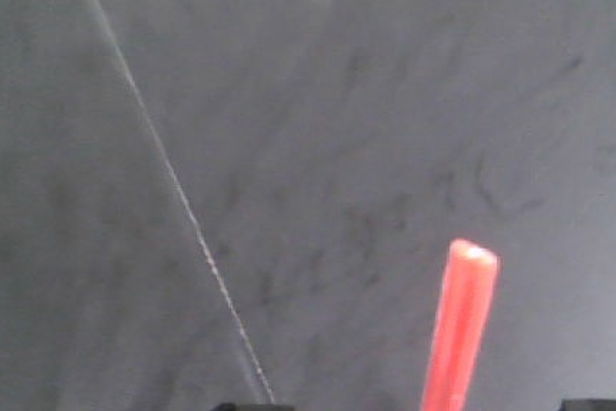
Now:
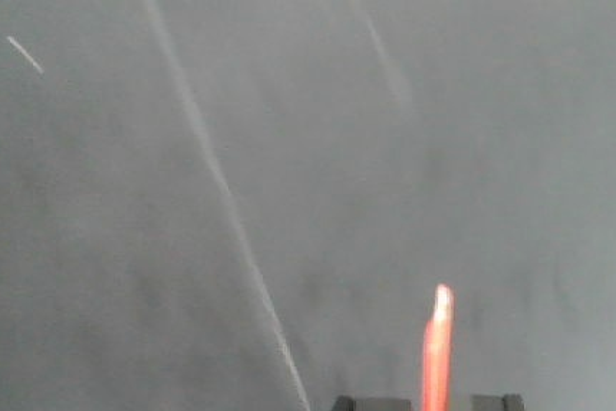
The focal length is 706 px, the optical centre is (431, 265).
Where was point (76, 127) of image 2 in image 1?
out of view
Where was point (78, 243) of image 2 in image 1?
out of view
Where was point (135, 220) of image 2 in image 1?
[46, 127]
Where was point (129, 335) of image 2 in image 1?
[46, 245]
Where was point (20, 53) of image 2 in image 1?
out of view
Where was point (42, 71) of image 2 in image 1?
out of view
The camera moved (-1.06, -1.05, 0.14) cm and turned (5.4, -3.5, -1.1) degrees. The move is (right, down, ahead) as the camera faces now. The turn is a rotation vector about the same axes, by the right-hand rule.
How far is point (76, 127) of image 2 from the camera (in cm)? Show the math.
In image 1: out of view, so can't triangulate
Depth by eye ≈ 28.3 cm
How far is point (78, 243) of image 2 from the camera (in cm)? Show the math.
In image 1: out of view, so can't triangulate
Depth by eye ≈ 26.6 cm
